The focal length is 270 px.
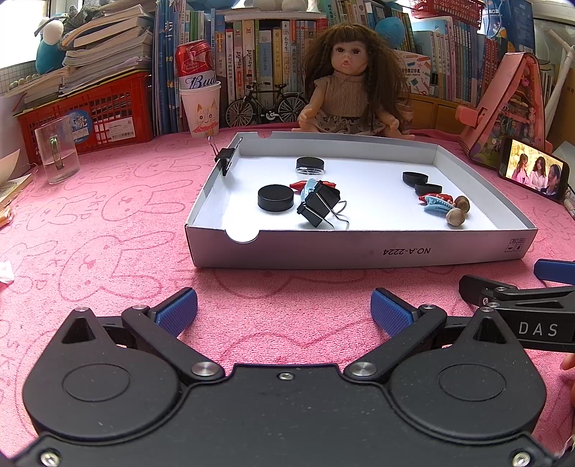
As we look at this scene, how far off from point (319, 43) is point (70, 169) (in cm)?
48.4

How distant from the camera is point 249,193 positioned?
0.869ft

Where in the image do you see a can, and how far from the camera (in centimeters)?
(195, 63), 37.0 centimeters

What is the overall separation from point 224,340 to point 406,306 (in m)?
0.095

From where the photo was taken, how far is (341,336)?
139mm

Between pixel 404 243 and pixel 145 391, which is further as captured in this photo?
pixel 404 243

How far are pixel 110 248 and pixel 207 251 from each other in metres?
0.103

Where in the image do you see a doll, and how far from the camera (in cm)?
[347,93], 42.9 cm

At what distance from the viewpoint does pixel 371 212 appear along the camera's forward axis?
9.60 inches

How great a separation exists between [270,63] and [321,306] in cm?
51.4

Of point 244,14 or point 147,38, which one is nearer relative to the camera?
point 147,38

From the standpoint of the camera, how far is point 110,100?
41.3 centimetres

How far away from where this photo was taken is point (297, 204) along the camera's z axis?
24.9cm

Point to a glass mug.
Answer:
(58, 151)

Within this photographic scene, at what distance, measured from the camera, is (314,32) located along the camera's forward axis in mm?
445

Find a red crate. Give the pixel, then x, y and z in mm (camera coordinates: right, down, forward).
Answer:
(86, 111), at (-419, -242, 410)

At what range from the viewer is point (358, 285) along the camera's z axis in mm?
170

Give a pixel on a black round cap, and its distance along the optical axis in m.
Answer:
[275,198], 0.237 m

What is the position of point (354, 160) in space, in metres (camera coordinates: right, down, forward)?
(0.094, -0.091, 0.352)

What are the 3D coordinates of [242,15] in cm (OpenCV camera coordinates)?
(-8.5, -41.5, 40.4)

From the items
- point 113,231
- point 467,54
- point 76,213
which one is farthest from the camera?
point 467,54

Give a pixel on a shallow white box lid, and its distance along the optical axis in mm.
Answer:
[359, 252], 172 mm

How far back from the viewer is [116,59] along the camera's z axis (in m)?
0.362
